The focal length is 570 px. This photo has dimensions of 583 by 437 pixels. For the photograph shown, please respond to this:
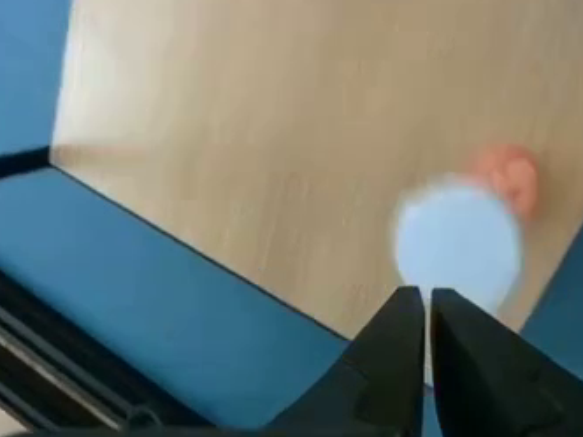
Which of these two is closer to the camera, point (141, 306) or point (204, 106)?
point (204, 106)

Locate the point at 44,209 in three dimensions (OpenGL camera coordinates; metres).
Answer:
(-0.130, 0.005, -0.326)

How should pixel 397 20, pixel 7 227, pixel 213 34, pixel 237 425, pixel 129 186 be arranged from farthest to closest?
pixel 7 227, pixel 237 425, pixel 129 186, pixel 213 34, pixel 397 20

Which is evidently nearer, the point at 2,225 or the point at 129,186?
the point at 129,186

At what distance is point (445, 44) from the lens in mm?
157

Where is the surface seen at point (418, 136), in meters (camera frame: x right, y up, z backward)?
(0.039, 0.025, -0.168)

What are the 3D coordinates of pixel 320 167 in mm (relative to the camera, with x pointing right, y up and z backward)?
(10, 17, -188)

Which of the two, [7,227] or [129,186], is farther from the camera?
[7,227]

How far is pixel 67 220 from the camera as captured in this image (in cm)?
32.0

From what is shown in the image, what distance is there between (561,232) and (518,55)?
52 mm

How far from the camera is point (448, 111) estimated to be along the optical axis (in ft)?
0.531

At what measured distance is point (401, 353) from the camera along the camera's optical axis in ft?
0.245

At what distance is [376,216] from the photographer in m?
0.183

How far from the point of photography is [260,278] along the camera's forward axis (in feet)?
0.700

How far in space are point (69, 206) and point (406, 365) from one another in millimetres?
278

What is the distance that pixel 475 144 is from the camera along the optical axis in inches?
6.32

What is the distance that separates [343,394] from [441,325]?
1.11 inches

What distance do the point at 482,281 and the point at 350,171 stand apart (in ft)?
0.271

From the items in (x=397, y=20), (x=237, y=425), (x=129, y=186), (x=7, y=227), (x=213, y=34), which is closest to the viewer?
(x=397, y=20)

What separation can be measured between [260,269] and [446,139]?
0.085 m

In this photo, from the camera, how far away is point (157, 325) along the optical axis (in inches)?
12.25

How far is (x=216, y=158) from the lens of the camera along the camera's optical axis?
8.16 inches

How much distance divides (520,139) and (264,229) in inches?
3.71
